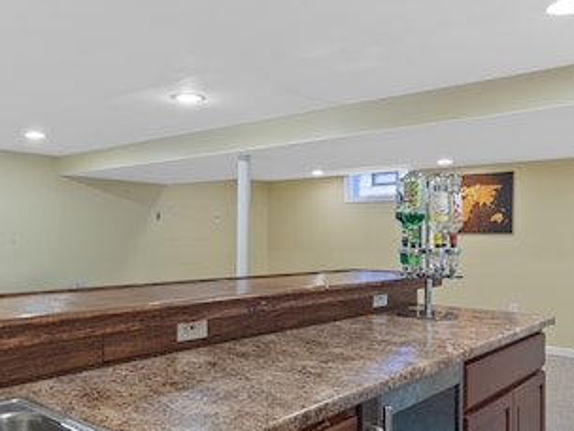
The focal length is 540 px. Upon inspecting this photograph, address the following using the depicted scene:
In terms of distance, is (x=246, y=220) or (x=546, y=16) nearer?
(x=546, y=16)

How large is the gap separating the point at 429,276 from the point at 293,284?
0.58 m

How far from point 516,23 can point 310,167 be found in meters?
3.28

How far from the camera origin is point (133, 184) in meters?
6.85

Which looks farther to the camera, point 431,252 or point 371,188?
point 371,188

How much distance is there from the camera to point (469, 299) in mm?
6555

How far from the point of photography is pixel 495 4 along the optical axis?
2306mm

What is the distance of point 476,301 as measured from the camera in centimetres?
653

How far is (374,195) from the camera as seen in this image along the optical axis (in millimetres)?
7379

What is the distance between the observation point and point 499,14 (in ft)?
7.88

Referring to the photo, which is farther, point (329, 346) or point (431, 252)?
point (431, 252)

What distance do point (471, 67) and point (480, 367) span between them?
1.79 metres

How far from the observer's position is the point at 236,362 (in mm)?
1575

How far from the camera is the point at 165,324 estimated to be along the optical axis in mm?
1622

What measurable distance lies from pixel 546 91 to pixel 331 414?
2612 millimetres

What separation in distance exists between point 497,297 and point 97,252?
4.67 metres

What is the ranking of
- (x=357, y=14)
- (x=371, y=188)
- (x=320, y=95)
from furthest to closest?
(x=371, y=188) > (x=320, y=95) > (x=357, y=14)

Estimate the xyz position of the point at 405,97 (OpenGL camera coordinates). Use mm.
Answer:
(733, 754, -3708)

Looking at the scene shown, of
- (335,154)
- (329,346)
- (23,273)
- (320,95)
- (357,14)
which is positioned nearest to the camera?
(329,346)

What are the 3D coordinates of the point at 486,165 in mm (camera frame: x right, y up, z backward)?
(2151, 533, -6445)

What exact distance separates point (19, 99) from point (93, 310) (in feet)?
8.62

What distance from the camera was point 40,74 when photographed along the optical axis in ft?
9.76

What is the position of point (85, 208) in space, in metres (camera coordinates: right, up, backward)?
(-2.46, 0.08, -6.31)
